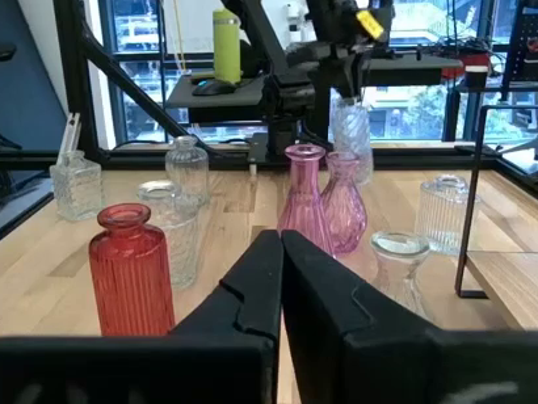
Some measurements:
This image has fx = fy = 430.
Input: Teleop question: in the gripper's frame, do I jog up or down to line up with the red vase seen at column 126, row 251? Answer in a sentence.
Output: To aim directly at the red vase seen at column 126, row 251, the end effector must shift, in its own frame, down.
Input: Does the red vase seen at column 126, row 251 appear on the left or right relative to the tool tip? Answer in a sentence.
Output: In this image, the red vase seen at column 126, row 251 sits on the gripper's left.
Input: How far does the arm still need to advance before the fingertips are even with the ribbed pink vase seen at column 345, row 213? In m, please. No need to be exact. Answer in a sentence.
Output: The along-axis distance from the fingertips to the ribbed pink vase seen at column 345, row 213 works out to 0.33 m.
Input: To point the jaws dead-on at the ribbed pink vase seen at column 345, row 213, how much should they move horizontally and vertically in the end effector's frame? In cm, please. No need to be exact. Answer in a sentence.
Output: The alignment correction needed for the ribbed pink vase seen at column 345, row 213 in gripper coordinates is 10 cm right and 15 cm down.
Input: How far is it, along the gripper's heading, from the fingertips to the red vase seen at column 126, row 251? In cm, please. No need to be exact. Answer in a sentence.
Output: Depth-wise, along the approach, the red vase seen at column 126, row 251 lies in front of the fingers by 14 cm.
